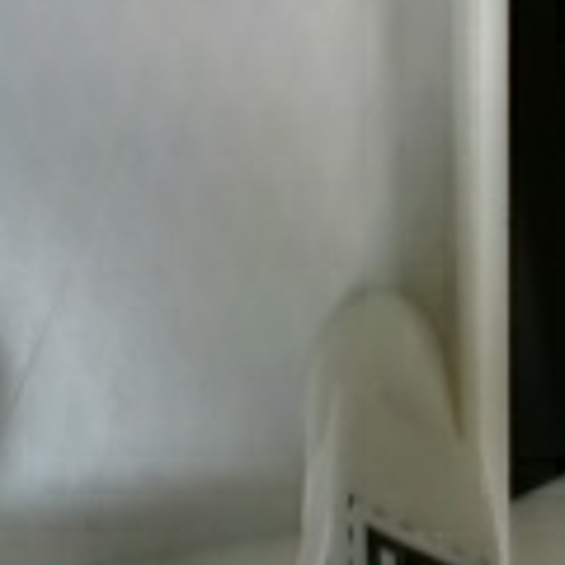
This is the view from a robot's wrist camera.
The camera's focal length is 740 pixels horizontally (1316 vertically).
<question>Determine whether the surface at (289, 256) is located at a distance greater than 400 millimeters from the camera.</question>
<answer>No</answer>
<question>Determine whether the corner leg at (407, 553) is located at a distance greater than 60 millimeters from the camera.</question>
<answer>Yes</answer>
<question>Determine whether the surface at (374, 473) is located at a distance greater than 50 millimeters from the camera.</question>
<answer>Yes</answer>
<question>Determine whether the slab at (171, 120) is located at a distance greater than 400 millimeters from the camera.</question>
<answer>No</answer>
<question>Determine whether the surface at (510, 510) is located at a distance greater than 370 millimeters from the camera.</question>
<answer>No</answer>
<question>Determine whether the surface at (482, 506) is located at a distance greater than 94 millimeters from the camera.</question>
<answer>Yes</answer>
